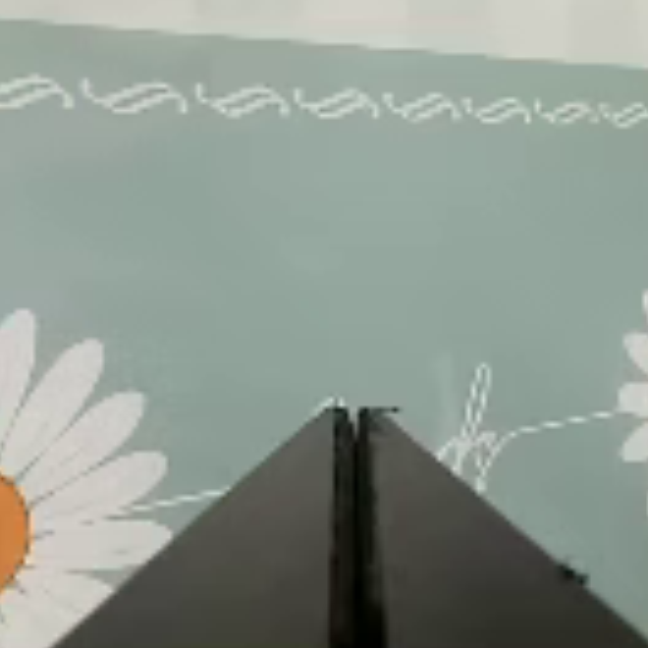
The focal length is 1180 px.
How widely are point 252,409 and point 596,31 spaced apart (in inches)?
7.68

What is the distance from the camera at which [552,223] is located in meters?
0.42

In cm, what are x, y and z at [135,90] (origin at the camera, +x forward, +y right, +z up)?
(31.9, -5.1, 6.3)

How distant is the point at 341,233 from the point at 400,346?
43 millimetres

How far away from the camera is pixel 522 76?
40.4cm

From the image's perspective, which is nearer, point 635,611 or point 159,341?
point 159,341

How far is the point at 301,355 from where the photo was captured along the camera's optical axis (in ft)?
1.17

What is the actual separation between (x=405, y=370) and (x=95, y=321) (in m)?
0.11

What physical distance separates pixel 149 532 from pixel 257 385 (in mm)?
52

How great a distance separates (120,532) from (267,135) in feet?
0.39

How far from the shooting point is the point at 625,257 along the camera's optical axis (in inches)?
17.36

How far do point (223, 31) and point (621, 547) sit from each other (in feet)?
0.81

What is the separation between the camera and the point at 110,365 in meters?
0.32

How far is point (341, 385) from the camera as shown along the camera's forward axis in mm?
365

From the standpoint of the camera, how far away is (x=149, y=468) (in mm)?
328

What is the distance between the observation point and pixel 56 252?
30.9cm

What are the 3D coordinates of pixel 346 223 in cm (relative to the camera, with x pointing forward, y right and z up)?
(36.3, 0.7, 3.1)

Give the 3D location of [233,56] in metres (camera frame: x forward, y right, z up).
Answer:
(0.336, -0.026, 0.077)

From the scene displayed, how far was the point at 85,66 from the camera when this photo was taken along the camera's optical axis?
31.0cm

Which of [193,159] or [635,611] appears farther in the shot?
[635,611]
